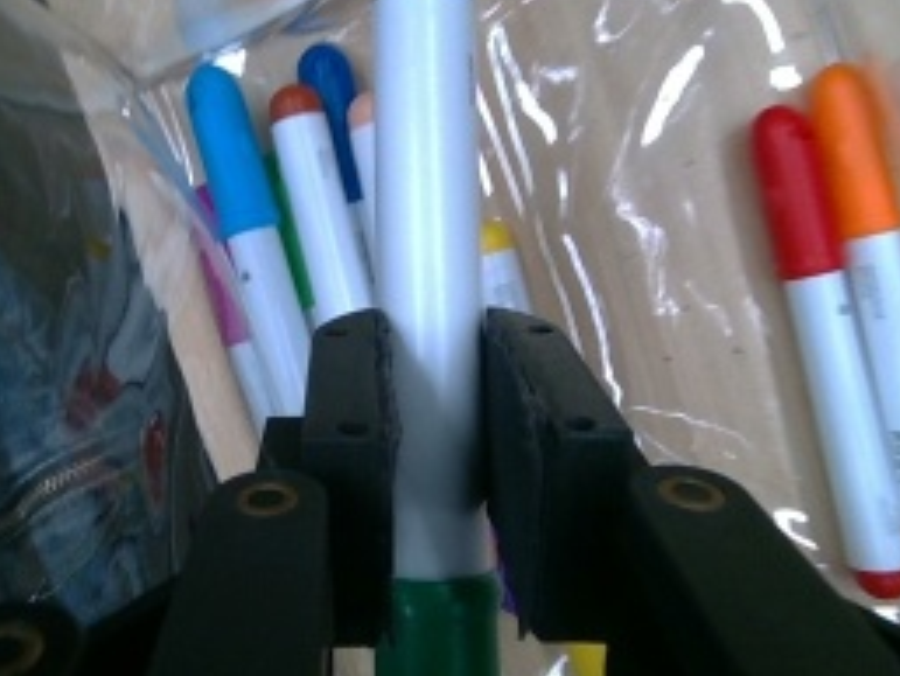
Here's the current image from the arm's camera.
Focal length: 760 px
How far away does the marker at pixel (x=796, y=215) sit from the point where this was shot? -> 7.9 inches
